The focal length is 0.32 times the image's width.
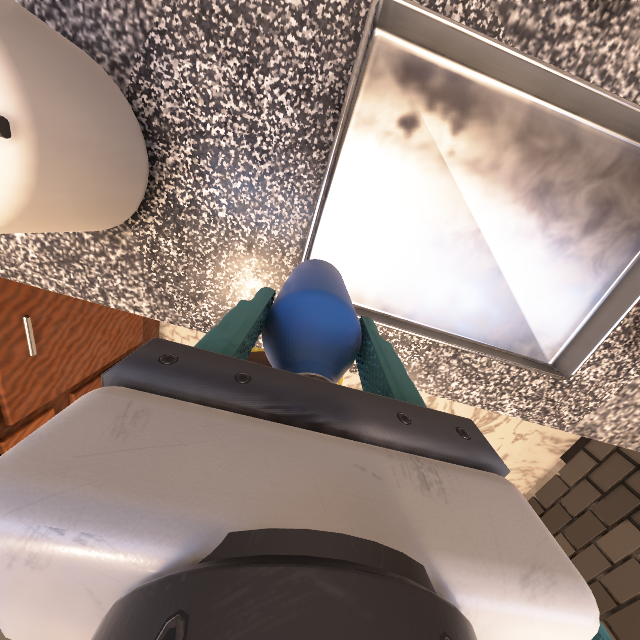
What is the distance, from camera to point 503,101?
12.73 inches

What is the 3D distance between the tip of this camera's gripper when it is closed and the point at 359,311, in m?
0.250

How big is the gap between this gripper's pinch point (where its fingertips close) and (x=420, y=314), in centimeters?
32.5

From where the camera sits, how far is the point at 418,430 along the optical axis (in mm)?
69

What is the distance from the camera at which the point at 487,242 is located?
0.394 metres

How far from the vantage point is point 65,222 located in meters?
0.290

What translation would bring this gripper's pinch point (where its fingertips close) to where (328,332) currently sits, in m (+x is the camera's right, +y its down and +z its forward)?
(0.009, 0.010, -0.059)

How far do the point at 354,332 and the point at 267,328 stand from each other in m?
0.055

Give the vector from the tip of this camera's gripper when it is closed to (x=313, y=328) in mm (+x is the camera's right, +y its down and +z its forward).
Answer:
(0, 8, -60)

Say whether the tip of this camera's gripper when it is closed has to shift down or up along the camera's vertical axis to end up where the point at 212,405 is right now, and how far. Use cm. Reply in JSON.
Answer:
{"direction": "down", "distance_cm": 2.4}

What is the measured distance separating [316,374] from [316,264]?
0.527 ft

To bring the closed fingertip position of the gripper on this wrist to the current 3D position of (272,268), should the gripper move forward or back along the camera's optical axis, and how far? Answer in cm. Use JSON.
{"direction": "forward", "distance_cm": 24.7}

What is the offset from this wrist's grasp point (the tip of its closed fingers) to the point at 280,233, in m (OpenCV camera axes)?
(-0.066, -0.150, 0.224)

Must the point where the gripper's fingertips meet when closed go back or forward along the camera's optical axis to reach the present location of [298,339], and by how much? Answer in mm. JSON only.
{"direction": "back", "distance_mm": 64}

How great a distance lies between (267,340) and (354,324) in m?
0.055

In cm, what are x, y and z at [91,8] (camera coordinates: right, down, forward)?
(-30.3, -41.3, 30.7)

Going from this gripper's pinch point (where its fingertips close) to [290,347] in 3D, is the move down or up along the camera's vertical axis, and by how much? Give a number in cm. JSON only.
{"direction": "down", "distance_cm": 1.7}

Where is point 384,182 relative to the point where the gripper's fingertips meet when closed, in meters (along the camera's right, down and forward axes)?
(0.105, -0.212, 0.177)

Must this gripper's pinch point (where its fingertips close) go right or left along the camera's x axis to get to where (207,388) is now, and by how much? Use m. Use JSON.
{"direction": "left", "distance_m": 0.025}

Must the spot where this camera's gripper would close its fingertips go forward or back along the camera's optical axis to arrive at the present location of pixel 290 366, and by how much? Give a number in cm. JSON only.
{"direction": "back", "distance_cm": 7.3}
